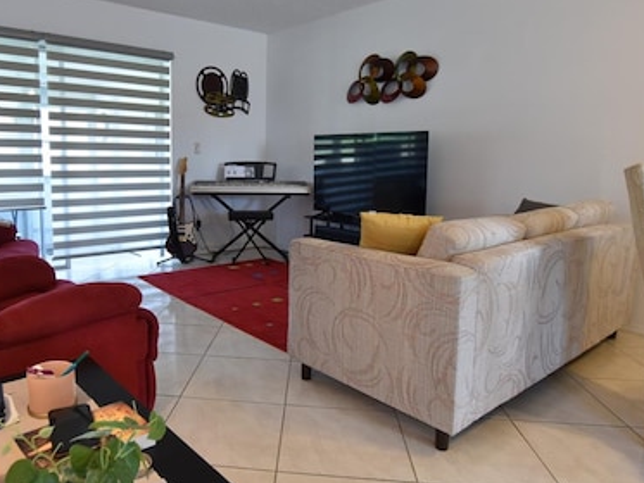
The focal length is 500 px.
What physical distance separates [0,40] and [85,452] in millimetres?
3928

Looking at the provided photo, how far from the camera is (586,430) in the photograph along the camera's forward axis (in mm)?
2085

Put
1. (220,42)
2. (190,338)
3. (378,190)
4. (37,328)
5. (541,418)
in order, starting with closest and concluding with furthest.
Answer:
(37,328) < (541,418) < (190,338) < (378,190) < (220,42)

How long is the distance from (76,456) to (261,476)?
1.09m

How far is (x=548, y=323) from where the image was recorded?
2.17 m

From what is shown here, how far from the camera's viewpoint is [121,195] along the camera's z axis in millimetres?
4274

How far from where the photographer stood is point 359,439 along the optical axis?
1885 mm

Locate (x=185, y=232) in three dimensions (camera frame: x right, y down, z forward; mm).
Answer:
(-1275, -90, 4436)

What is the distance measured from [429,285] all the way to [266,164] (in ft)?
11.1

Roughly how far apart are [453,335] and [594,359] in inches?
58.7

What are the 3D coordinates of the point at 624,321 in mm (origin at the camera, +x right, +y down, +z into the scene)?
(1620, 432, 3000)

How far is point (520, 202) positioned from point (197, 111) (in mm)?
2966

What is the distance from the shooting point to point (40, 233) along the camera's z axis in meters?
3.84

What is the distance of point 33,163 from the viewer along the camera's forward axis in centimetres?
369

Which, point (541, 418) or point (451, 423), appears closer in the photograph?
point (451, 423)

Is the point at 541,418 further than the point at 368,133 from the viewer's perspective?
No

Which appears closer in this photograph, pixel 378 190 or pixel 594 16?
pixel 594 16

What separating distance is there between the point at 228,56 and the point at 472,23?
2.37 meters

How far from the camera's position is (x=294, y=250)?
7.01 ft

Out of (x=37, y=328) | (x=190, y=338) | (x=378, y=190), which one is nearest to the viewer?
(x=37, y=328)

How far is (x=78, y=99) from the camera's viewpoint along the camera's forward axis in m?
3.87

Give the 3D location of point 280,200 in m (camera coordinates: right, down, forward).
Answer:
(-0.43, -0.40, 4.84)

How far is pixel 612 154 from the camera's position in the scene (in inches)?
125
